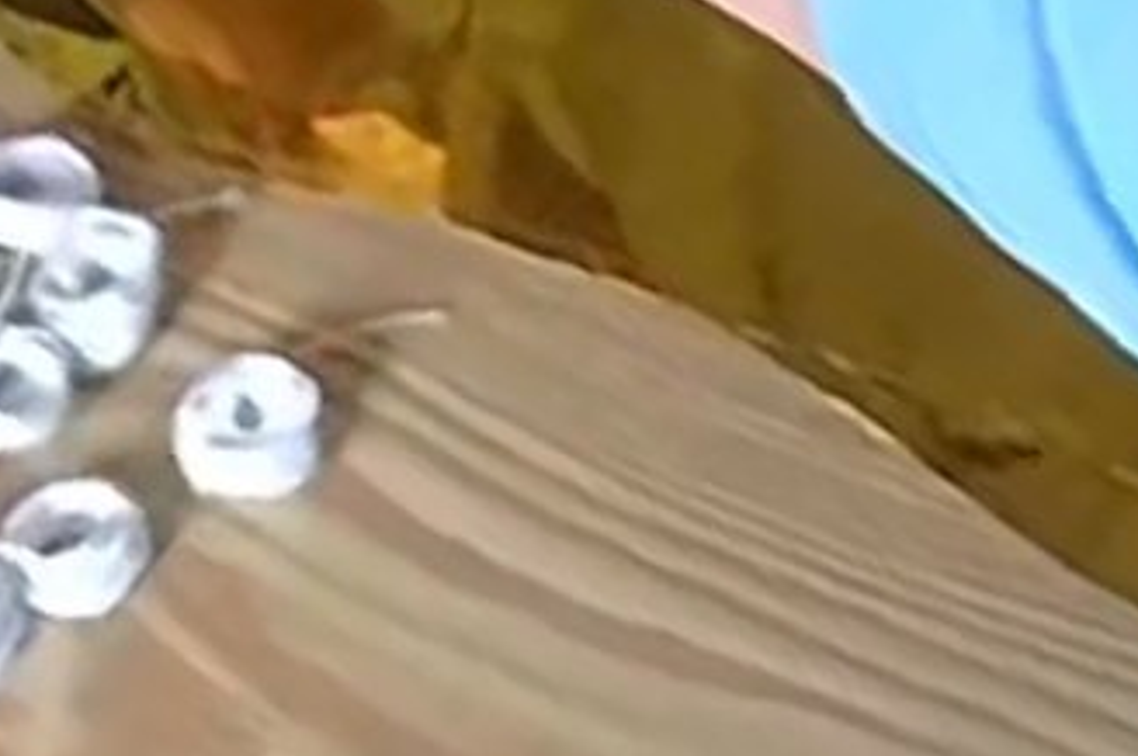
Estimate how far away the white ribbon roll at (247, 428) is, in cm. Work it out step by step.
Edges: (171, 428), (323, 428)
Actual size ≈ 2.3 cm
Apparent size = 323 - 171 = 152 px
Focal length ≈ 2550 px
Depth = focal length * actual size / apparent size = 2550 * 2.3 / 152 = 38.6 cm
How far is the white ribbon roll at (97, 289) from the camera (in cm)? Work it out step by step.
Edges: (97, 204), (97, 374)
Actual size ≈ 2.6 cm
Apparent size = 374 - 204 = 170 px
Depth = focal length * actual size / apparent size = 2550 * 2.6 / 170 = 39.0 cm
